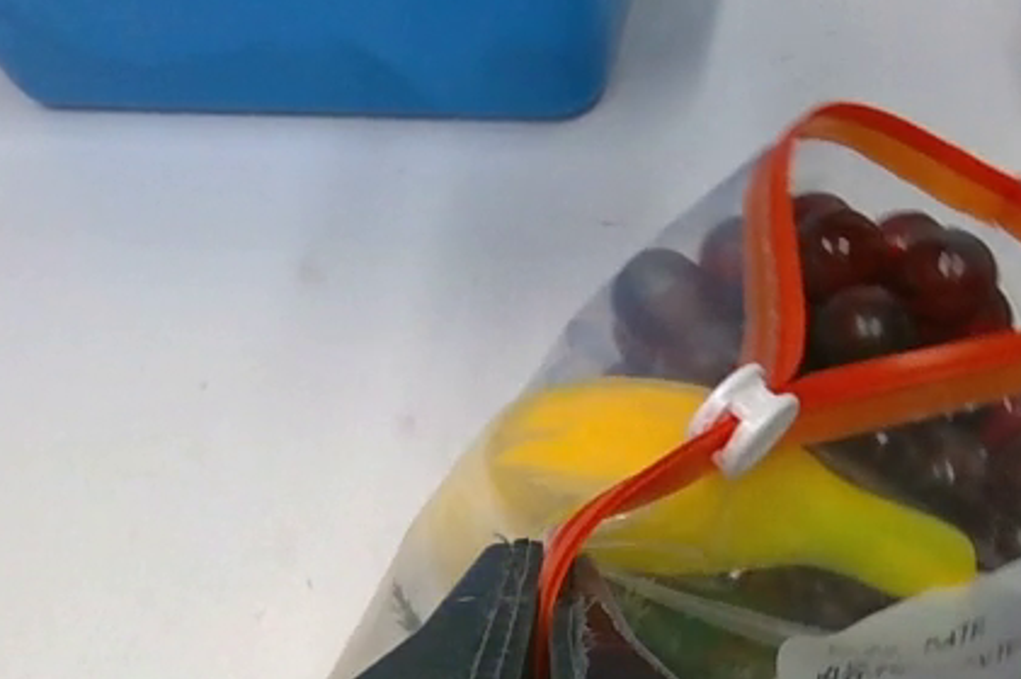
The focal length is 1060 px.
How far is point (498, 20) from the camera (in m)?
0.452
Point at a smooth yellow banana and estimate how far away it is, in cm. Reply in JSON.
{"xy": [753, 515], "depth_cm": 15.3}
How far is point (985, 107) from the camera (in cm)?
48.3
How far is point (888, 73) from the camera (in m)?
0.504
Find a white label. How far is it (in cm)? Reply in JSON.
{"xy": [922, 672], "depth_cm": 17.9}
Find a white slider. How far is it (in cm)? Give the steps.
Location: (745, 413)
Edge pixels: (713, 389), (773, 449)
Apparent size = sqrt((773 - 713)^2 + (449 - 389)^2) = 85 px
Physical size ≈ 1.2 cm
Depth = focal length * physical size / apparent size = 1060 * 1.2 / 85 = 15.0 cm
